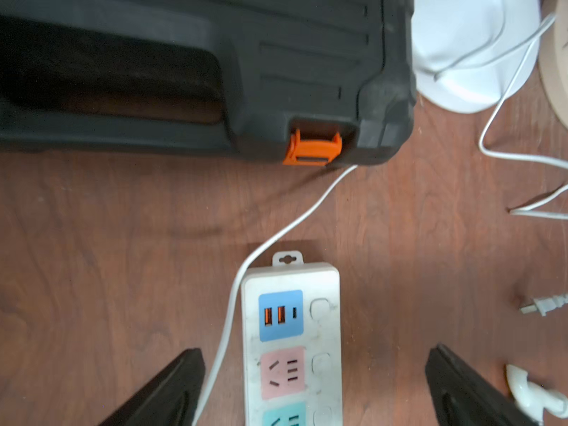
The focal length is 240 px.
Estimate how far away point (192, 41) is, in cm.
11.9
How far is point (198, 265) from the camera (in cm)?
18.8
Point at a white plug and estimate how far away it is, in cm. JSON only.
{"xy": [536, 400], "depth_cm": 28.3}
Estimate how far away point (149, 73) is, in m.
0.140
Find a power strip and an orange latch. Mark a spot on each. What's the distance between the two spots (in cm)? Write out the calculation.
Power strip: at (290, 293), depth ≈ 18.7 cm
Orange latch: at (306, 153), depth ≈ 15.0 cm
Gap across the image ≈ 9.5 cm
Depth gap = 18.7 - 15.0 = 3.7 cm
Straight-line distance = √(gap across the image² + depth gap²) = √(9.5² + 3.7²) = 10.2 cm
